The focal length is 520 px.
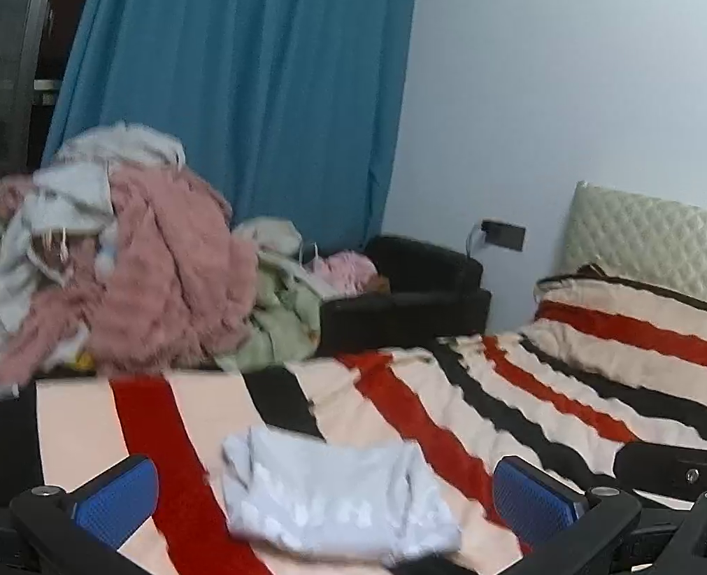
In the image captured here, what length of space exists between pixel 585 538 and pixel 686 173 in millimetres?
1563

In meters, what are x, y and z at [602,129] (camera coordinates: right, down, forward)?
(0.796, -0.518, 1.483)

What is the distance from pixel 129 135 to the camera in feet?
4.555

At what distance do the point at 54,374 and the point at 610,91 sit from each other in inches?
71.01

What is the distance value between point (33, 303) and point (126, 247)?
0.990ft

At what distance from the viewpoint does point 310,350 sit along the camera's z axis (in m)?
1.459

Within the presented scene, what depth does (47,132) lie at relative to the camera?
5.162 feet

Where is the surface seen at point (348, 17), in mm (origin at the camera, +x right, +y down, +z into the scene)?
(-9, -1152, 2009)

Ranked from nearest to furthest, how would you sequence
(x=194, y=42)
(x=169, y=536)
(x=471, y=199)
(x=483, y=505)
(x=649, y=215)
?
1. (x=169, y=536)
2. (x=483, y=505)
3. (x=649, y=215)
4. (x=194, y=42)
5. (x=471, y=199)

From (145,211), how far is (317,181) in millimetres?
1009

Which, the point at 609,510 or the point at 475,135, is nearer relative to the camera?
the point at 609,510

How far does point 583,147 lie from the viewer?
154.4cm

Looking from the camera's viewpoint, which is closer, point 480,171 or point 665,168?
point 665,168

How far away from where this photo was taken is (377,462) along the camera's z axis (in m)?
0.700

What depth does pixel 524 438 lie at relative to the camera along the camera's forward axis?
0.834m

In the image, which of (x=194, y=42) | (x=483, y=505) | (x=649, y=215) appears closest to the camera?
(x=483, y=505)

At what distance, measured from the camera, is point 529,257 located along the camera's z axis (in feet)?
5.714

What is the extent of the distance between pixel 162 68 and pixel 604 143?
4.889 ft

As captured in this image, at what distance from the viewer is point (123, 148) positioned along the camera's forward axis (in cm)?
135.3

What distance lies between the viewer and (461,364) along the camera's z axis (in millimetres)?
1083

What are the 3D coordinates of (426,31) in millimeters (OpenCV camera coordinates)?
(326, -1121, 2063)

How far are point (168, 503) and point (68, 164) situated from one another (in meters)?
1.134

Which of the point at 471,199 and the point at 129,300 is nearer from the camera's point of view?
the point at 129,300
